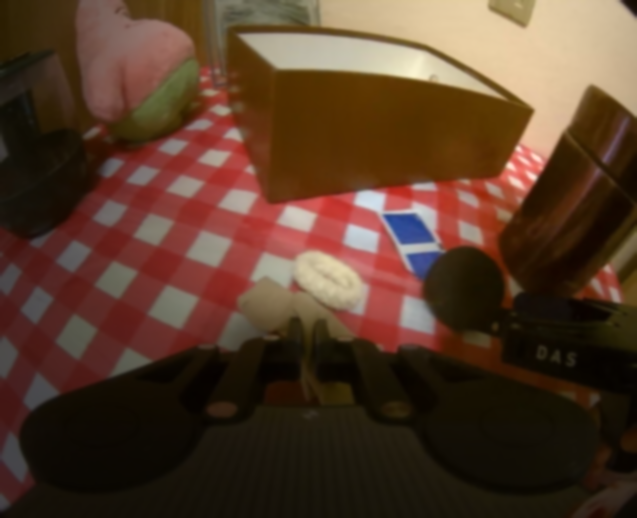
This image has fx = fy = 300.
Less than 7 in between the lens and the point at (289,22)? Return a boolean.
False

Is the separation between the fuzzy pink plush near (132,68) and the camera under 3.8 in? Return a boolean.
False

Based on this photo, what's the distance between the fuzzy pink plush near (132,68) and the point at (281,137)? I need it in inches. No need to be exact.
7 in

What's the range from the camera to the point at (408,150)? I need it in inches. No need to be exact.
10 in

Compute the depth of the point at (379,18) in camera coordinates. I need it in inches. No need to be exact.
17 in

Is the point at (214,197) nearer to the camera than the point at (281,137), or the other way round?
The point at (281,137)

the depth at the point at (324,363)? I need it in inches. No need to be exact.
4 in

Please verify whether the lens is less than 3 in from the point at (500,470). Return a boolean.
True

